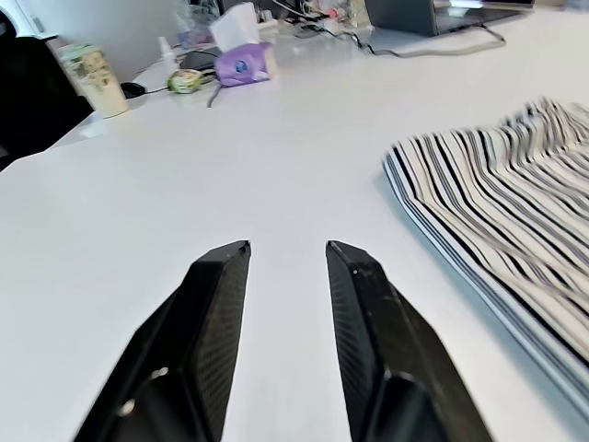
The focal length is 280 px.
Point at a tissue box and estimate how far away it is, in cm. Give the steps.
Location: (248, 63)
Edges: (215, 69), (273, 58)
Span in the image = sqrt((273 - 215)^2 + (69 - 58)^2) = 59 px
Physical span ≈ 13.5 cm
Depth = focal length * physical span / span in the image = 280 * 13.5 / 59 = 64.1 cm
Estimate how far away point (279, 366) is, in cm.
17.3
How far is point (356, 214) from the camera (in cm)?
26.1
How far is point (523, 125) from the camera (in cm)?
26.1
